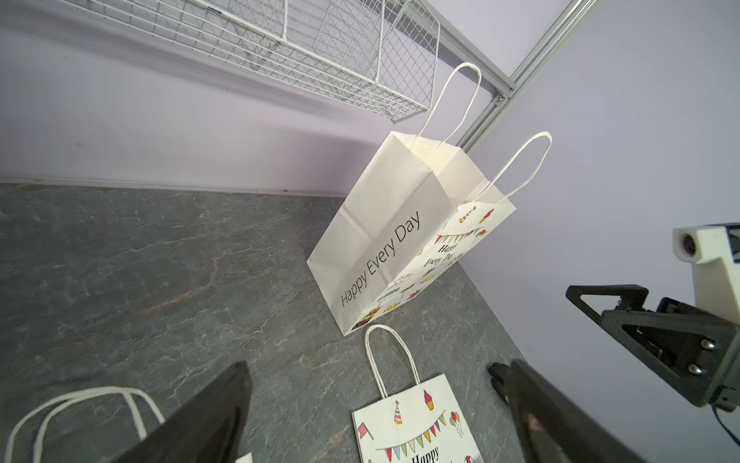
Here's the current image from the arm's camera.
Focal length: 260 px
Question: What is the lateral distance, with direction, from the gripper tips to the bag near (422, 206) in centimeters? No need to be exact. Spell it out.
Answer: right by six centimetres

Question: Report the distance the bag near (422, 206) lies ahead of the fingertips along the gripper's heading. Report lengths in centimeters. No need to be exact. Spell it out.
Answer: twenty-three centimetres

